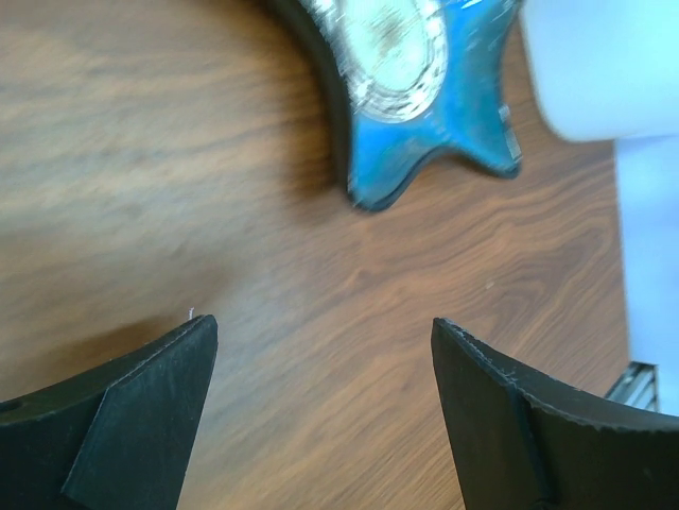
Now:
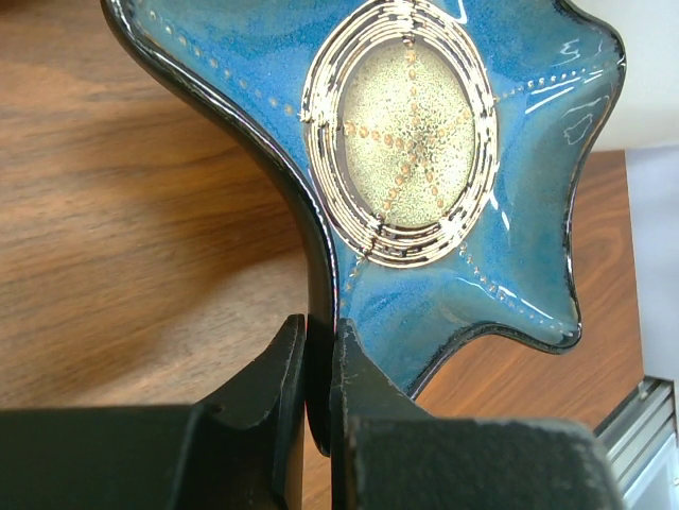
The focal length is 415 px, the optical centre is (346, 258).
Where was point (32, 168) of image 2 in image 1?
[27, 148]
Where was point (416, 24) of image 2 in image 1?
out of view
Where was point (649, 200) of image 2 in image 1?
[636, 190]
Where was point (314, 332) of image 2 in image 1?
on the gripper
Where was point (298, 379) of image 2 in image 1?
on the gripper
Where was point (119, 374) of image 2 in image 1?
hidden
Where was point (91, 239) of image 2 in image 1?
[96, 229]
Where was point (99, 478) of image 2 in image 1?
on the gripper
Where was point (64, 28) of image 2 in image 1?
out of view
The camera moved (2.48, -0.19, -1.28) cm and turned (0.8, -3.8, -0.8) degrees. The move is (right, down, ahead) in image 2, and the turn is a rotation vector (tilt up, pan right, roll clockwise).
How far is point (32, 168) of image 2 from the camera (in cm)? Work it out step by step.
In image 1: (27, 148)
Lens distortion: small
Corrected for the turn = (27, 148) rotated by (-0.8, 3.8, 0.8) degrees = (71, 155)
Parallax in x = 71 − 32 = 39 px
Pixels from centre = 71 − 346 = -275 px
Depth = (focal length × move right − pixels from centre × move ahead) ÷ parallax = (415 × 2.48 − (-275) × (-1.28)) ÷ 39 = (1029.2 − 352) ÷ 39 = 677.2 ÷ 39 = 17.4 cm
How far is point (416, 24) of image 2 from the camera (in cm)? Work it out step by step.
In image 1: out of view, so can't triangulate
Depth ≈ 16.0 cm
